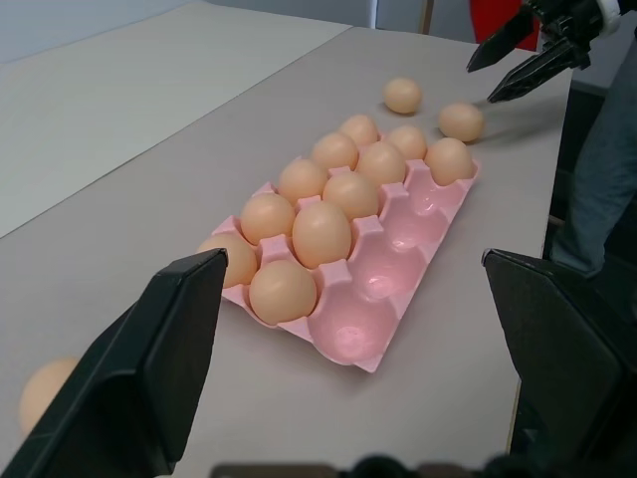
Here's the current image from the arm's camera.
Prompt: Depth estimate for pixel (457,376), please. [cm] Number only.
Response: 21.1

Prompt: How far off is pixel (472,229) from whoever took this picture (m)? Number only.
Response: 0.302

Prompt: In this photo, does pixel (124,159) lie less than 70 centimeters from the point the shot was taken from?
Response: yes

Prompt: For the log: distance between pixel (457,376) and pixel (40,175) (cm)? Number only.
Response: 38.5

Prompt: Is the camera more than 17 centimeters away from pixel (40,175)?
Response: yes

